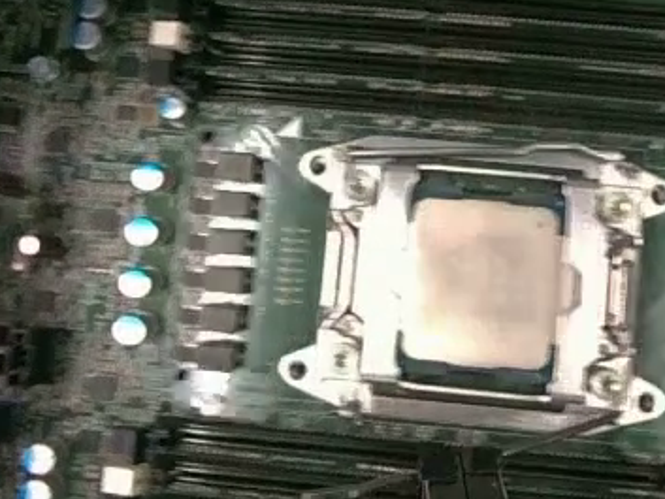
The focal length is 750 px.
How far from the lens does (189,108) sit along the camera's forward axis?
21.0 centimetres

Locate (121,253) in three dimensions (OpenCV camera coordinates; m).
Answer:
(-0.058, 0.001, 0.215)

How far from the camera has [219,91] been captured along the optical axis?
209 millimetres

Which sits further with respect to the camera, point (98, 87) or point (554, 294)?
point (98, 87)

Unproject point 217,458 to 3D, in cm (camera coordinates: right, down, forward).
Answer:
(-3.0, 5.5, 20.8)

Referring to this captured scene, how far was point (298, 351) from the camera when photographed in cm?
20.6

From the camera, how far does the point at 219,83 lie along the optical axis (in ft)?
0.684

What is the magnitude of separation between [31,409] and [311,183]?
99 millimetres

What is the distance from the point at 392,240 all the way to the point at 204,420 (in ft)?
0.231

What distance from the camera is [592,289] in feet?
0.629

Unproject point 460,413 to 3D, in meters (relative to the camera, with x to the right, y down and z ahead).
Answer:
(0.034, 0.044, 0.201)

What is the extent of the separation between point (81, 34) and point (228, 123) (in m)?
0.046

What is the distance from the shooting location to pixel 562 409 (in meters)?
0.195

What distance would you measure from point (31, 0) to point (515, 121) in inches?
5.64

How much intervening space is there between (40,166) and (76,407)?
0.068 metres

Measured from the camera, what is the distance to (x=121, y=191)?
0.706ft

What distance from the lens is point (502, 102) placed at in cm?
20.1

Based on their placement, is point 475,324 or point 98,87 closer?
point 475,324

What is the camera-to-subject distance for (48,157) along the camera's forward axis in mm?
218

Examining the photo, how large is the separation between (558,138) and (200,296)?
107mm
